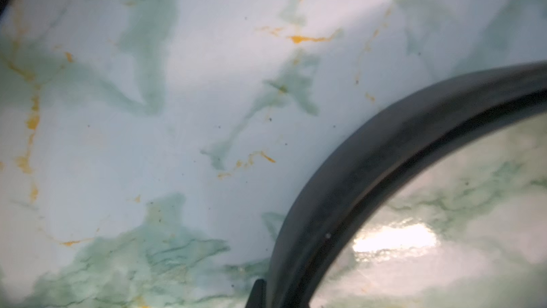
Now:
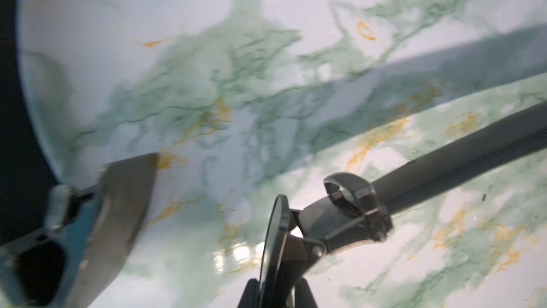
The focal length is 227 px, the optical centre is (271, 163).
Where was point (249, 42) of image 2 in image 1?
[168, 248]
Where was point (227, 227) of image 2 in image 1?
out of view
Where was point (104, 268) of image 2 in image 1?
out of view
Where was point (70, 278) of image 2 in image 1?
out of view
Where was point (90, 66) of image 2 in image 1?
[16, 257]
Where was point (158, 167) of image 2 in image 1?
out of view
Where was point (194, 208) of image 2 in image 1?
out of view
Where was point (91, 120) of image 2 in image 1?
[20, 301]
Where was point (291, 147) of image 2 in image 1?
out of view
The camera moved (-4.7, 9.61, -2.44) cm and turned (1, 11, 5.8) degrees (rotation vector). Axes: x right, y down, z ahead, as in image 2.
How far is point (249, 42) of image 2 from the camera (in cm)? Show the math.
Same point in image 1: (168, 248)
Lens distortion: small, but non-square pixels can throw off triangulation
Depth by eye: about 11.1 cm
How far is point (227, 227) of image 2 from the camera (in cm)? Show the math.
Same point in image 1: out of view, so can't triangulate
Depth by eye: about 12.8 cm
